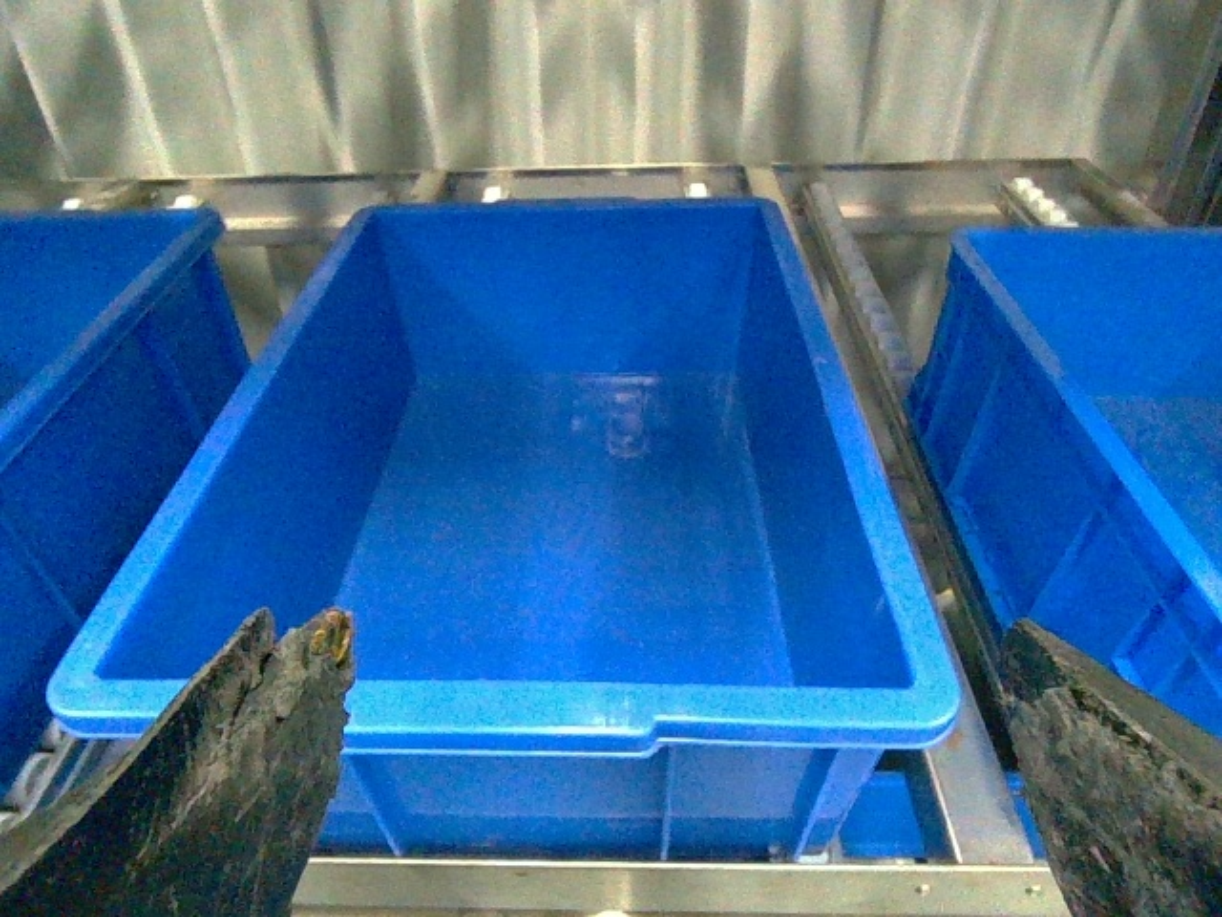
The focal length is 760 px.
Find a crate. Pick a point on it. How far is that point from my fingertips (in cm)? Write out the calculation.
Where the fingertips would meet: at (671, 638), depth ≈ 10.0 cm
Crate: at (548, 438), depth ≈ 69.0 cm
Ahead = object depth - fingertip depth = 69.0 - 10.0 = 59.0 cm
Right of the fingertips ≈ -6.5 cm
Down from the fingertips ≈ -4.9 cm
Straight-line distance = sqrt(ahead^2 + right^2 + down^2) = sqrt(59.0^2 + (-6.5)^2 + (-4.9)^2) = 59.6 cm
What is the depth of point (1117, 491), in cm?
39.1
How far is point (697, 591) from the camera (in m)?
0.547
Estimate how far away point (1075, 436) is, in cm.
42.4
